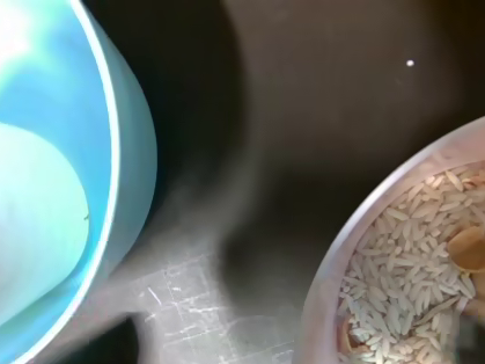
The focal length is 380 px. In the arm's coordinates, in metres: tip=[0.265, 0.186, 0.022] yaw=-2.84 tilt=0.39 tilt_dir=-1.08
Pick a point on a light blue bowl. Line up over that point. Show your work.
Light blue bowl: pixel (65, 93)
Going straight down, the gripper lands at: (296, 306)
Error right in the picture ≈ -0.078 m
Error up in the picture ≈ 0.071 m
Picture right, in the arm's axes = (cos(yaw), sin(yaw)) = (cos(-2.84), sin(-2.84)) = (-0.955, -0.297)
Picture up, in the arm's axes = (-sin(yaw), cos(yaw)) = (0.297, -0.955)
Move = error right × picture right + error up × picture up = -0.078 × (-0.955, -0.297) + 0.071 × (0.297, -0.955) = (0.096, -0.045) m
New position = tip + move = (0.265, 0.186) + (0.096, -0.045) = (0.361, 0.141) m
Distance to move = √(0.096² + (-0.045)²) = 0.106 m
Lined up before moving (within 0.02 m)? 0.106 ≥ 0.02, so no
